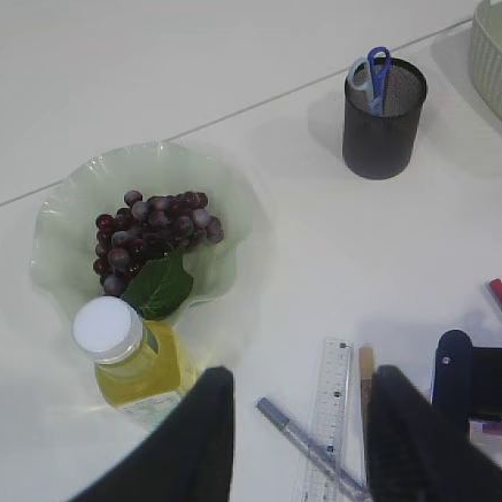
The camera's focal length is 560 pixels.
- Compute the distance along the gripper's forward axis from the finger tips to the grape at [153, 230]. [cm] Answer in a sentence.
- In the gripper's forward direction, the gap from the tips to the grape at [153, 230] measures 41 centimeters.
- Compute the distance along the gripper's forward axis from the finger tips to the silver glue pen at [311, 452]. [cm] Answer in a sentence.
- In the gripper's forward direction, the gap from the tips to the silver glue pen at [311, 452] measures 30 centimeters.
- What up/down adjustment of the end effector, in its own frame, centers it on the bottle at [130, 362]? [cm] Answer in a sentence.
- For the arm to point straight at the bottle at [130, 362], its up/down shift in gripper coordinates is 13 centimeters down.
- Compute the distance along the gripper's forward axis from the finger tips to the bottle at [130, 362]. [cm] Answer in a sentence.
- In the gripper's forward direction, the gap from the tips to the bottle at [130, 362] measures 22 centimeters.
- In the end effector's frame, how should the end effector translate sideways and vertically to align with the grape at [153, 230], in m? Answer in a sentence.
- Aligning the claw with the grape at [153, 230] in gripper coordinates takes 0.14 meters left and 0.10 meters down.
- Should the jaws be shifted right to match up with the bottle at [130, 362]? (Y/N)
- N
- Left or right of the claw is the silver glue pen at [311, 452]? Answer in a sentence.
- The lateral correction needed for the silver glue pen at [311, 452] is to the right.
